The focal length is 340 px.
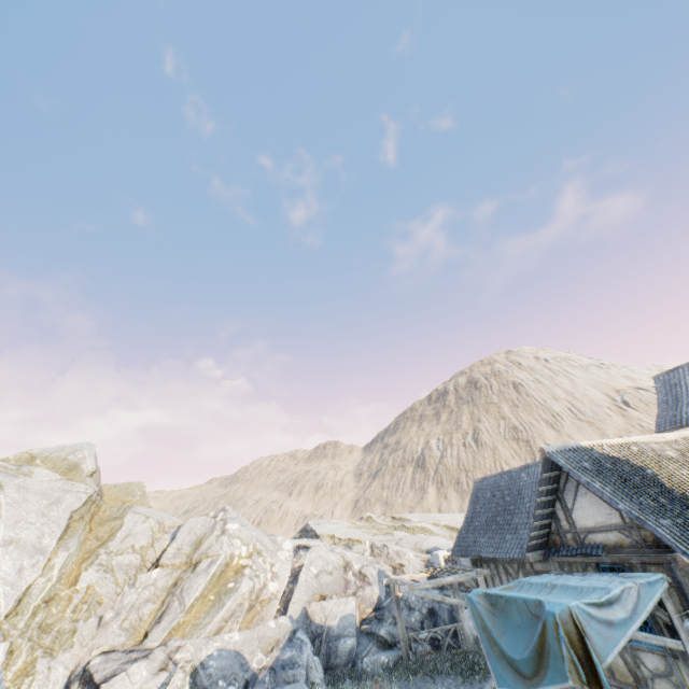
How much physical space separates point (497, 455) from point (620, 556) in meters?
66.0

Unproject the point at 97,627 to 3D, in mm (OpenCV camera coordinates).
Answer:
(-10685, 12221, 14898)

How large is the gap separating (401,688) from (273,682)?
451 cm

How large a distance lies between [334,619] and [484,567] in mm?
7691

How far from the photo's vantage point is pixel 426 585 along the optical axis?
507 inches

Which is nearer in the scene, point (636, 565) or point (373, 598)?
point (636, 565)

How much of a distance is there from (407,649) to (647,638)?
9950 millimetres

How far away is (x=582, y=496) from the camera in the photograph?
10.4 m

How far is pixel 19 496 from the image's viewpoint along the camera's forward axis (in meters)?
16.7

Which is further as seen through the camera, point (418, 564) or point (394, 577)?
point (418, 564)

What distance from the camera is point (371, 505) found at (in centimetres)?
7631

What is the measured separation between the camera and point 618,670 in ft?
30.0

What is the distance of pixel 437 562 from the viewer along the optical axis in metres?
20.3

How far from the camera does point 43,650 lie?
1333 cm

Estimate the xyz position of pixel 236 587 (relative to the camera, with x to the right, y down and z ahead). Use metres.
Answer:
(-5.07, 11.39, 16.16)

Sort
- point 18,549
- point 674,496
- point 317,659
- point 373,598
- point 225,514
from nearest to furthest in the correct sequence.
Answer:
point 674,496 → point 317,659 → point 18,549 → point 373,598 → point 225,514

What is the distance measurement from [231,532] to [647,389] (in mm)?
88777

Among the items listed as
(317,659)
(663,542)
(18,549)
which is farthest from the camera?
(18,549)

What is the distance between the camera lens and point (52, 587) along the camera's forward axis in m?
14.9

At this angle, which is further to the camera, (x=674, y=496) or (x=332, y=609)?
(x=332, y=609)

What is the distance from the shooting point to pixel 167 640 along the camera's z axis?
1363cm

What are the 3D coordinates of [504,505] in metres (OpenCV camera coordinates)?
(6.90, 6.95, 14.87)

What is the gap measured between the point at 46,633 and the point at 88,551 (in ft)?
13.2
